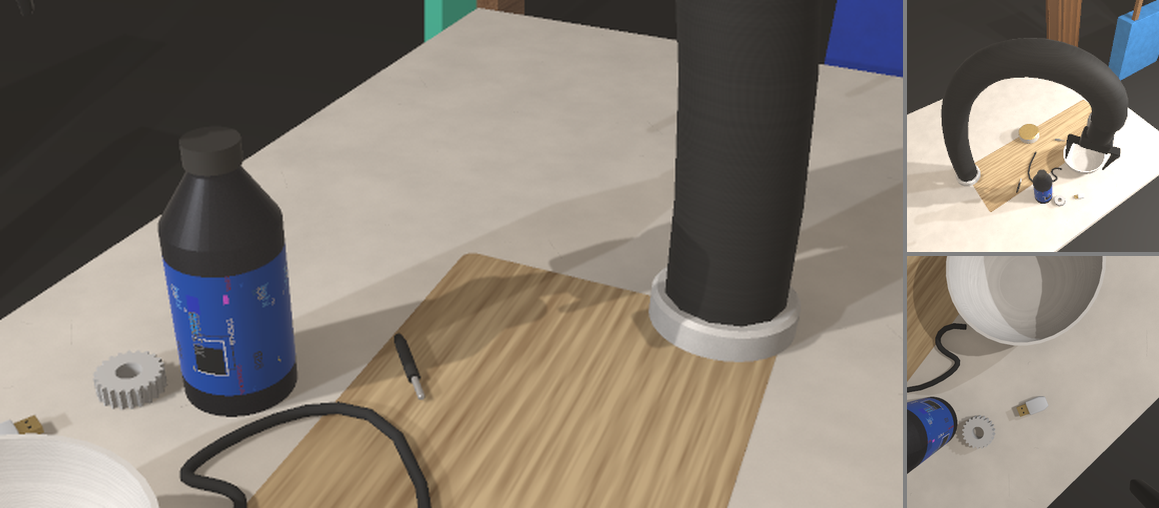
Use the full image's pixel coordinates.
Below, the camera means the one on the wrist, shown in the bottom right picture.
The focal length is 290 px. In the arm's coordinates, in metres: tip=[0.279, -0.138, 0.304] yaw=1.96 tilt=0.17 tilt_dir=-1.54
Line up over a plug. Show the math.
Plug: pixel (1033, 406)
Spot straight below the gripper: (1030, 409)
Gap right in the picture ≈ 0.004 m
Gap up in the picture ≈ 0.004 m
Picture right, in the arm's axes = (cos(yaw), sin(yaw)) = (cos(1.96), sin(1.96)) = (-0.379, 0.925)
Picture up, in the arm's axes = (-sin(yaw), cos(yaw)) = (-0.925, -0.379)
Move = gap right × picture right + gap up × picture up = 0.004 × (-0.379, 0.925) + 0.004 × (-0.925, -0.379) = (-0.005, 0.002) m
Goal = tip + move = (0.279, -0.138) + (-0.005, 0.002) = (0.274, -0.136) m
Length of the move = √((-0.005)² + 0.002²) = 0.005 m
Lined up before the move (within 0.02 m)? 0.005 < 0.02, so yes
